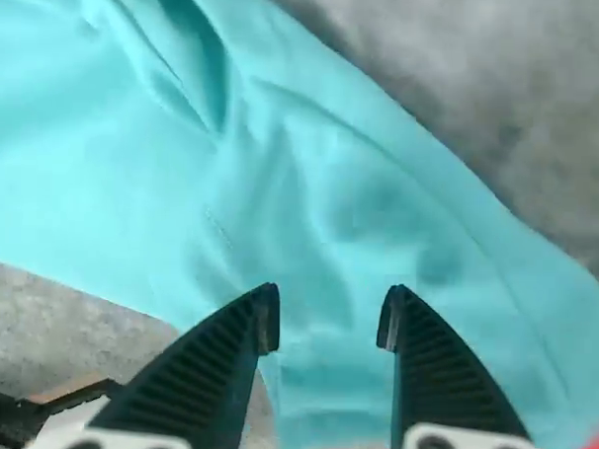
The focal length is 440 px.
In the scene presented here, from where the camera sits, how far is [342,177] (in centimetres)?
13.4

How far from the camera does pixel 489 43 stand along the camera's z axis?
113 mm

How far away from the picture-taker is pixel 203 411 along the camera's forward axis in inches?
3.40

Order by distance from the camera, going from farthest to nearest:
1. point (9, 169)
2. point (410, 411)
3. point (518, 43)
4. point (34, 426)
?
point (34, 426), point (9, 169), point (518, 43), point (410, 411)

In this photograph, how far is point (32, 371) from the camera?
0.762 feet

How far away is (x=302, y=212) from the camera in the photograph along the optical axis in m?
0.15

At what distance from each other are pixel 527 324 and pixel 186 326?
135 mm

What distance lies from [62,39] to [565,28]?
13.5cm

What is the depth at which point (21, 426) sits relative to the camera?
262 mm

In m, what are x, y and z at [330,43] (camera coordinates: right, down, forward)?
(0.008, -0.048, 0.119)

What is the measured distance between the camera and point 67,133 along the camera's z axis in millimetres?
147

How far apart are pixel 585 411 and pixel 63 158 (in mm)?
214

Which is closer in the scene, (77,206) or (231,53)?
(231,53)

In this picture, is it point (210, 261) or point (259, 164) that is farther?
point (210, 261)

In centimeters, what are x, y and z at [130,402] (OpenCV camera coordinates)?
(-3.1, 3.3, 8.4)

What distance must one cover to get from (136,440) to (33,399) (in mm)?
218

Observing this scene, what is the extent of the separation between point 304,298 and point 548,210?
0.09 metres

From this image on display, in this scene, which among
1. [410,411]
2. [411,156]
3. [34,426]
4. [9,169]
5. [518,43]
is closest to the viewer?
[410,411]

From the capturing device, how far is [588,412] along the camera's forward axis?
17.0cm

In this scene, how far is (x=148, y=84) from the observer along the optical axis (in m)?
0.13

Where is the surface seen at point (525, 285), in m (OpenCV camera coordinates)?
(0.074, 0.020, 0.145)

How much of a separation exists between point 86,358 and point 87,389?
2.5 cm

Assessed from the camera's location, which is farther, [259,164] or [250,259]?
[250,259]
